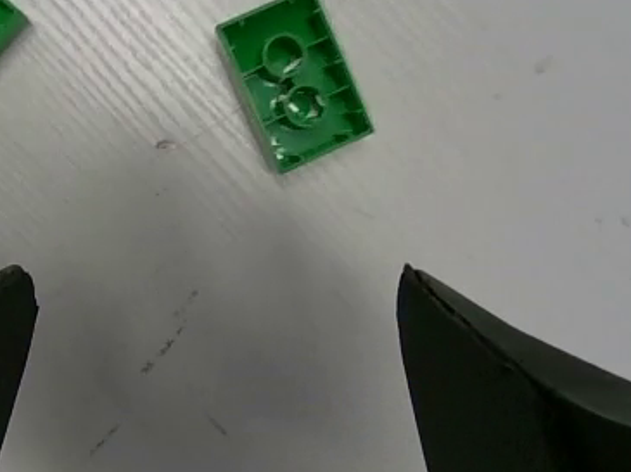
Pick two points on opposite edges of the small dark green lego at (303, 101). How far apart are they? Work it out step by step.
True size: about 4.7 cm
Opposite edges: (264, 6), (325, 153)
Apparent size = sqrt((325 - 264)^2 + (153 - 6)^2) = 159 px
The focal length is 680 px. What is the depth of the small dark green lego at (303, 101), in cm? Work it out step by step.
Depth = focal length * true size / apparent size = 680 * 4.7 / 159 = 20.1 cm
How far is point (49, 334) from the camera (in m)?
0.222
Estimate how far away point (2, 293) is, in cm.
13.2
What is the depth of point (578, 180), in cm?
23.4
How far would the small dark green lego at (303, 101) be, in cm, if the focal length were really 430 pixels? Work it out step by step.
Depth = focal length * true size / apparent size = 430 * 4.7 / 159 = 12.7 cm
